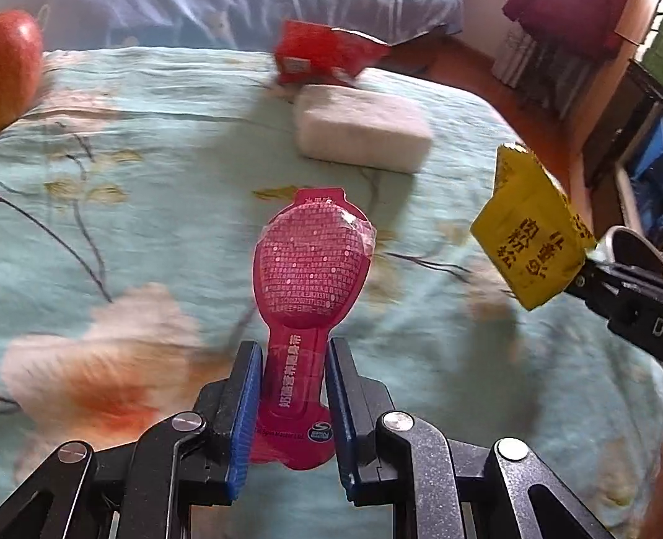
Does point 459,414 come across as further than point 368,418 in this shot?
Yes

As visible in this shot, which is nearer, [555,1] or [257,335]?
[257,335]

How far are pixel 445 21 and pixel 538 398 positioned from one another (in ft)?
5.29

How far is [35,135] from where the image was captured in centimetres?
16.9

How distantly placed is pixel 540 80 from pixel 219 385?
2.57 meters

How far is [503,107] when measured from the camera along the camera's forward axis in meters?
1.73

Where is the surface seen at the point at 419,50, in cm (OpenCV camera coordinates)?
(35.8, -82.9, 127.2)

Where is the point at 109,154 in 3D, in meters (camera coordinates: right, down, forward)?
(-0.120, -0.063, 0.178)

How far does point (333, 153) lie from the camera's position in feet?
0.69

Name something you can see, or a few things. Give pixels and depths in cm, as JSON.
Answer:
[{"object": "pink wrapper", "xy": [308, 280], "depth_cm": 12.6}, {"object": "red wrapper", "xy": [323, 51], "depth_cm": 23.0}]

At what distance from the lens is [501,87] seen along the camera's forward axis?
1.95 meters

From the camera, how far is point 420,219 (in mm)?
208

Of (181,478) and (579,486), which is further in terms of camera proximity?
(579,486)

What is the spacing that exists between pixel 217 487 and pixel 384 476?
3.3 cm

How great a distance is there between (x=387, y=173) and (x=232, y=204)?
9.9cm

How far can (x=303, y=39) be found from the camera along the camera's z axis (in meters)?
0.23

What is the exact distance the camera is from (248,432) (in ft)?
0.27

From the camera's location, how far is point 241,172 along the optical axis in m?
0.19
